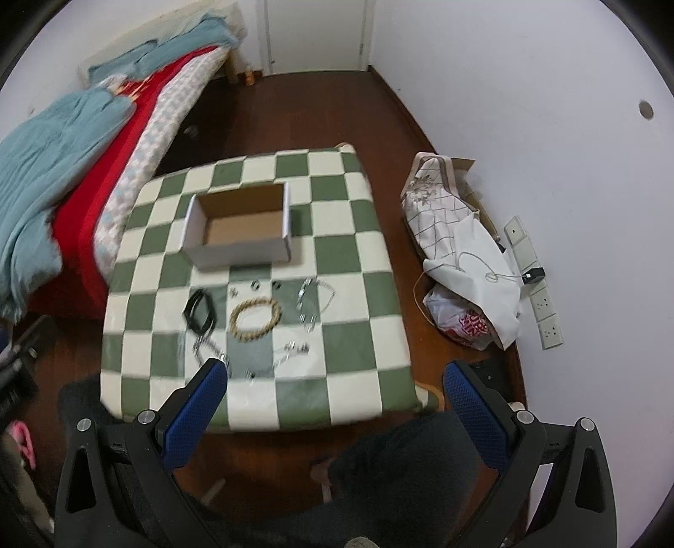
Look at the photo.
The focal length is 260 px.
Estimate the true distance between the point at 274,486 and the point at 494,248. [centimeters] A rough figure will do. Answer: 106 centimeters.
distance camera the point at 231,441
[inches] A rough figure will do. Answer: 27 inches.
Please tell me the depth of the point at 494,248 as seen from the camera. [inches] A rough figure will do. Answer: 29 inches.
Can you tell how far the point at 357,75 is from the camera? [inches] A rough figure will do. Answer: 69 inches.
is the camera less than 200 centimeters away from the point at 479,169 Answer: Yes.
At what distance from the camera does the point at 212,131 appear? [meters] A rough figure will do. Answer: 1.31 meters.
